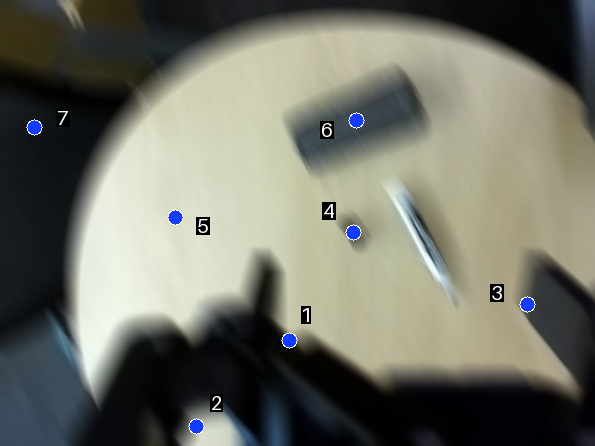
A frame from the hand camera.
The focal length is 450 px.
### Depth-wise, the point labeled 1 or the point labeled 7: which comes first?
The point labeled 1

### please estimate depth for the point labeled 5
Around 58.1cm

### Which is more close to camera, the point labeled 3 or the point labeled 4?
The point labeled 3

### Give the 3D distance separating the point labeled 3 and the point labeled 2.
Around 57.6cm

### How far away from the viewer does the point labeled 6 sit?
Around 43.9cm

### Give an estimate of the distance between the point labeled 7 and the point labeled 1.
Around 70.2cm

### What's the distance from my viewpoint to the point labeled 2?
Around 62.6cm

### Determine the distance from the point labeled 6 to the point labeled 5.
Around 27.0cm

